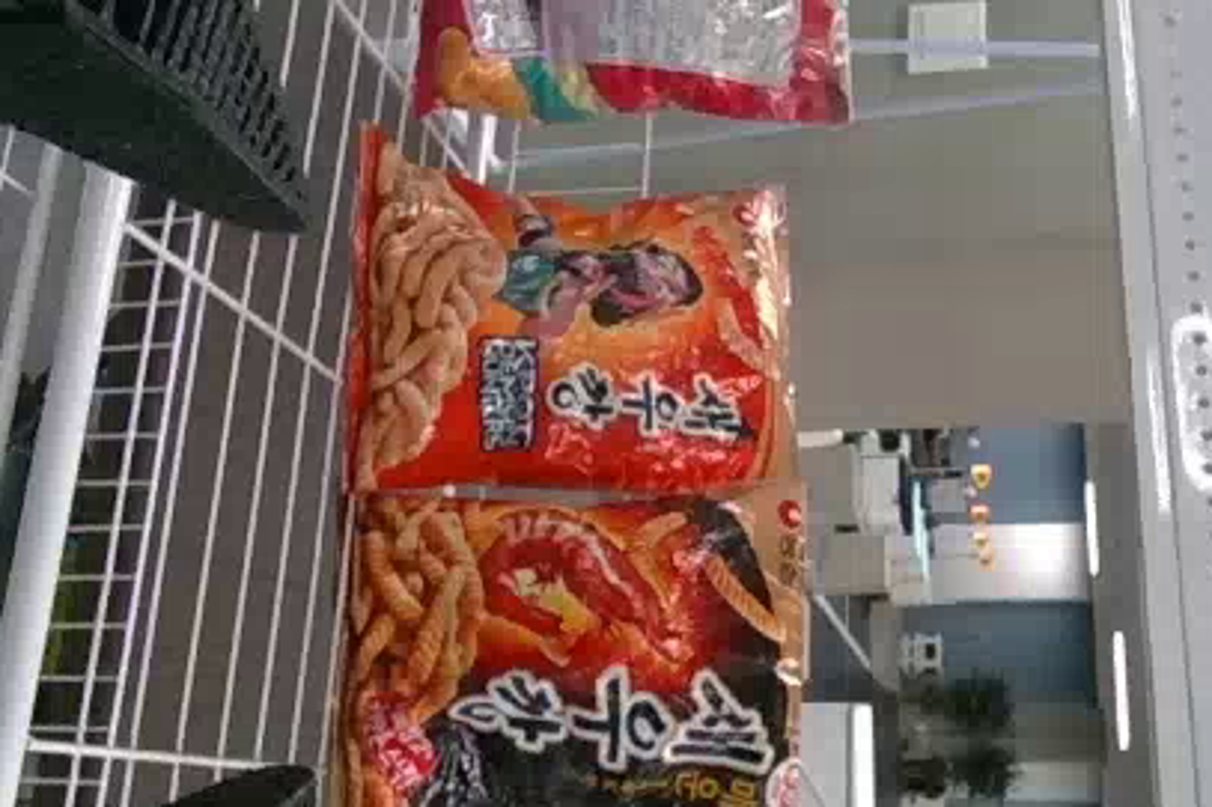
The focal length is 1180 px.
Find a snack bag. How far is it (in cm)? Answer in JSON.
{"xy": [543, 337], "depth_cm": 53.4}
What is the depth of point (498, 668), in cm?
49.3
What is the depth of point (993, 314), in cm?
190.8
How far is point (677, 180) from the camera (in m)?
1.82
